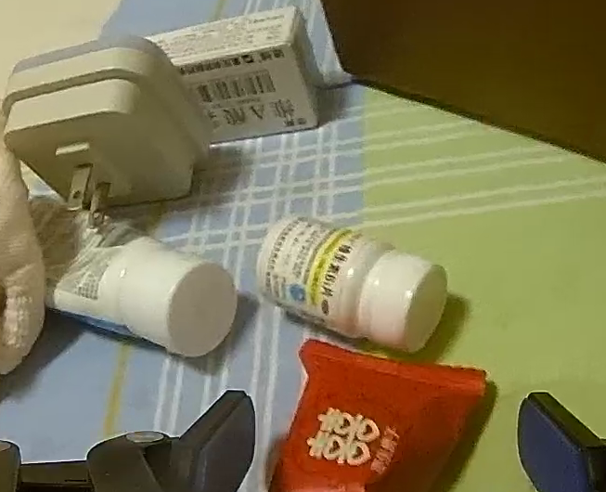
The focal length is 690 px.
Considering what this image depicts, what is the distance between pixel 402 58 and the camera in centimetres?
23.7

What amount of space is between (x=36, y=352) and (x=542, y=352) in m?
0.161

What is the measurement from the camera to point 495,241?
20.2 cm

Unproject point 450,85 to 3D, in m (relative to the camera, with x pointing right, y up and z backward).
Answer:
(0.050, 0.055, -0.231)

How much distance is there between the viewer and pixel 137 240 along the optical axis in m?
0.208

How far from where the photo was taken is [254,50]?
0.234m

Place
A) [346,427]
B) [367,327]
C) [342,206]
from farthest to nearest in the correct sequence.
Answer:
[342,206] > [367,327] > [346,427]

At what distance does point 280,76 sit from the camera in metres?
0.241

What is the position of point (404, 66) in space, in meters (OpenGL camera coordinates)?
(0.035, 0.064, -0.239)

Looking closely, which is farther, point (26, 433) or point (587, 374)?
point (26, 433)

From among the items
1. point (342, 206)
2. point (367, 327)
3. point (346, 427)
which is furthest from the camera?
point (342, 206)

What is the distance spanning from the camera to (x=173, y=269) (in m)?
0.190

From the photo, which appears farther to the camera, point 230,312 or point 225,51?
point 225,51

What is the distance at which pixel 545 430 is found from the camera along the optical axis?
0.362 ft

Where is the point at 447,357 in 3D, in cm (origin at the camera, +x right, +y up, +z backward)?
(3.8, -3.0, -18.2)

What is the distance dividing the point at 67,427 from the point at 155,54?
0.394 ft

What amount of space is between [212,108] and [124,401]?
113mm

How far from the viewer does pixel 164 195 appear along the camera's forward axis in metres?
0.243

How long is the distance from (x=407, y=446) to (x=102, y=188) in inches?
5.52

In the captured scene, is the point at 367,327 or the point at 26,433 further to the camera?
the point at 26,433

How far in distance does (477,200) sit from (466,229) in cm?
1.2

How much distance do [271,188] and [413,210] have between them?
2.08 inches

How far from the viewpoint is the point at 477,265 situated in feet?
0.648
